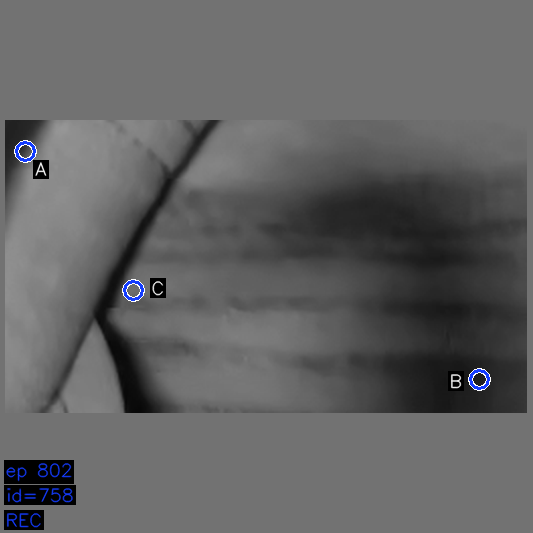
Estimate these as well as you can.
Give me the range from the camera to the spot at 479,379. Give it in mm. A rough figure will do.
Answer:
90 mm
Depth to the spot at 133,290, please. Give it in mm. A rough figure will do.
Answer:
96 mm
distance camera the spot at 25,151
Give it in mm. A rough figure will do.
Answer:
94 mm
